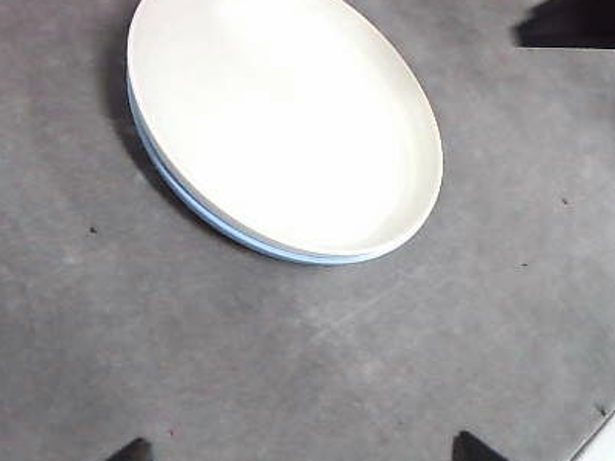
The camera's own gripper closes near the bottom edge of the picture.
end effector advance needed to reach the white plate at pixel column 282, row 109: 13.9 inches
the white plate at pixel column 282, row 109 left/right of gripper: Left
